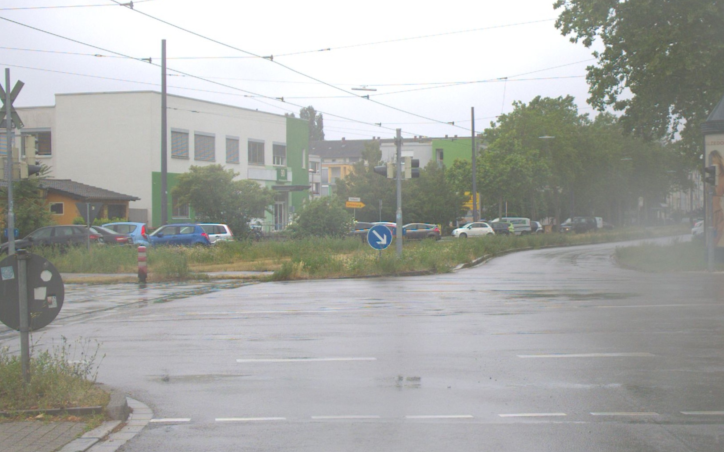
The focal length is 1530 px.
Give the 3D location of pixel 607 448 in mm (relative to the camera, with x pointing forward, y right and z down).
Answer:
(9765, 1568, 1414)

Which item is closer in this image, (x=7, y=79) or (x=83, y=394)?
(x=83, y=394)

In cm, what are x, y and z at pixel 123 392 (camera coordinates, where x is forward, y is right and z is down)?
(1157, -181, 125)

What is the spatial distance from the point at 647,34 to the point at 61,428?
44387 millimetres

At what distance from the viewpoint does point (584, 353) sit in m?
16.1

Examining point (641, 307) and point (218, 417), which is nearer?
point (218, 417)

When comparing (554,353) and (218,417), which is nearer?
(218,417)

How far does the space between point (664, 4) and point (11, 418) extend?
1638 inches

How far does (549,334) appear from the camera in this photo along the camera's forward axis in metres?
18.6

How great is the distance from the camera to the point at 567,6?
5520 centimetres

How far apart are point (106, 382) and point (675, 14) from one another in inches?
1576

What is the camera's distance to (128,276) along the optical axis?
35.7 meters

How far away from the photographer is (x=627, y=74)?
57.2 meters

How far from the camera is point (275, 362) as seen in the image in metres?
15.3

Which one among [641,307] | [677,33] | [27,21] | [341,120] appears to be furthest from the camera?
[677,33]

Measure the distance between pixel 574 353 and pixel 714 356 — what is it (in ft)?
4.82

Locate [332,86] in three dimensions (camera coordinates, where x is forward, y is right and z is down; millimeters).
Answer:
(35741, -685, -3242)

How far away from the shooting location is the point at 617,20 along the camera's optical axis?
50.3 meters

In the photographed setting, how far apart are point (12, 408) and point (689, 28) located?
135 feet

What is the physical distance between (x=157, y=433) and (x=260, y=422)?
2.55 feet

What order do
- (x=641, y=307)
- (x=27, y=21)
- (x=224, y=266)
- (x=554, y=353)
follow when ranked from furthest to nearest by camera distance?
(x=224, y=266), (x=641, y=307), (x=554, y=353), (x=27, y=21)

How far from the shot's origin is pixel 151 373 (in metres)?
14.5

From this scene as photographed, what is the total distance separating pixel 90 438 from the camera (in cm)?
1014
